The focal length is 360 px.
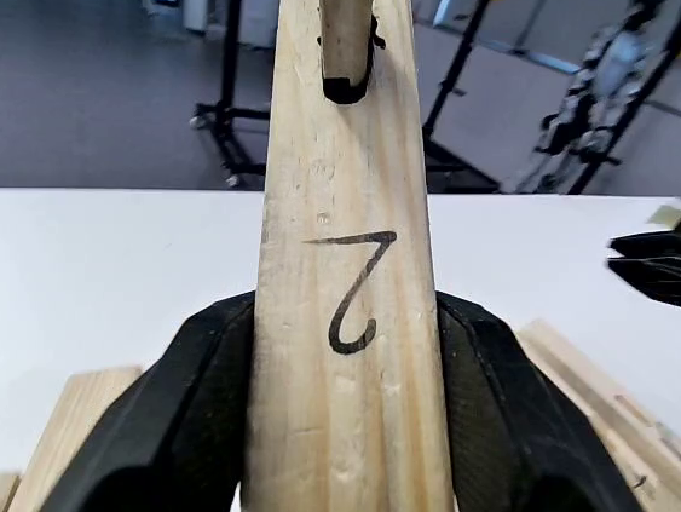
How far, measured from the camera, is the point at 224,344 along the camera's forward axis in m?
0.070

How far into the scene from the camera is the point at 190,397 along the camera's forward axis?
58 mm

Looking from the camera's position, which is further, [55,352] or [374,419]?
[55,352]

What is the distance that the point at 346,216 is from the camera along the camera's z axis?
0.299 feet

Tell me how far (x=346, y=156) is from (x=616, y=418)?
332mm

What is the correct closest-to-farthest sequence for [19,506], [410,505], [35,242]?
[410,505], [19,506], [35,242]

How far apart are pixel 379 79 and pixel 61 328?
0.886 ft

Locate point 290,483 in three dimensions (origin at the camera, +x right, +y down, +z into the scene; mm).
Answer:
(-9, 43, 68)

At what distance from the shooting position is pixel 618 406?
297 millimetres

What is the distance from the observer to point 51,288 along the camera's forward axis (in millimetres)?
282

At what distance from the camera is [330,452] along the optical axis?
2.75 inches

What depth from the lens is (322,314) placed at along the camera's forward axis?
82 millimetres

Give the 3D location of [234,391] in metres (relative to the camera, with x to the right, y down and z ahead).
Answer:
(-0.020, 0.026, 0.071)

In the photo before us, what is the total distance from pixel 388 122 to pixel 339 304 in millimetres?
53

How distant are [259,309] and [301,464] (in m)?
0.033

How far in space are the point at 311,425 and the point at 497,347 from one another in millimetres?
39

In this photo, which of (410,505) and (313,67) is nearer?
(410,505)

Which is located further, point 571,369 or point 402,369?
point 571,369

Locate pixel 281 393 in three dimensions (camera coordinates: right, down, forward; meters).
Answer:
(-0.012, 0.028, 0.075)

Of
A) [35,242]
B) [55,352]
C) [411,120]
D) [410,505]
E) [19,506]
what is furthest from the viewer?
[35,242]

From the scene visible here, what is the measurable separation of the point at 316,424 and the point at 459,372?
1.19 inches

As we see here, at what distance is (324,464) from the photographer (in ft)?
0.227

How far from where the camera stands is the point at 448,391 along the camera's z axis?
76 millimetres
